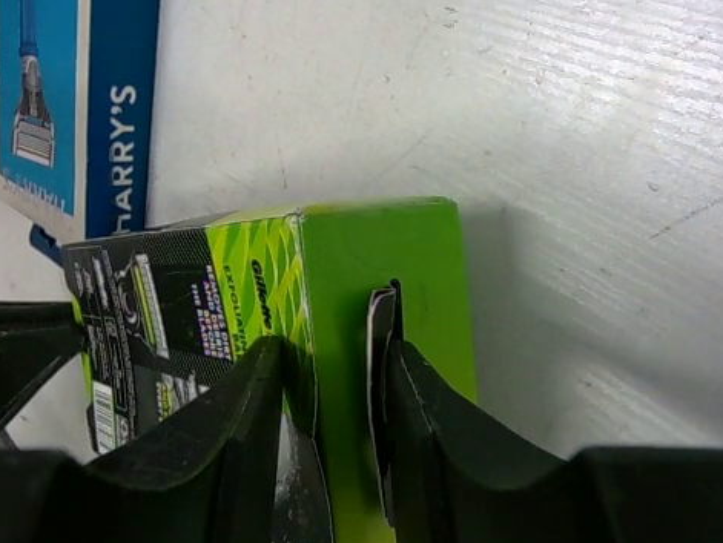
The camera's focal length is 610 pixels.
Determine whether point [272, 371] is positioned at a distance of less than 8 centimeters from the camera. No.
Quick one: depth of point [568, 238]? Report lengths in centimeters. I'd say 17 centimeters.
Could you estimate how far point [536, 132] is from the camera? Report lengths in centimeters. Somewhere near 17 centimeters.
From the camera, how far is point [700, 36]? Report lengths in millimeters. The depth is 146 millimeters.
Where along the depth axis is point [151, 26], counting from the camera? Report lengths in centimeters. Depth: 27 centimeters.
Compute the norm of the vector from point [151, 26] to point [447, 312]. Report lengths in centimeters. Close to 21 centimeters.
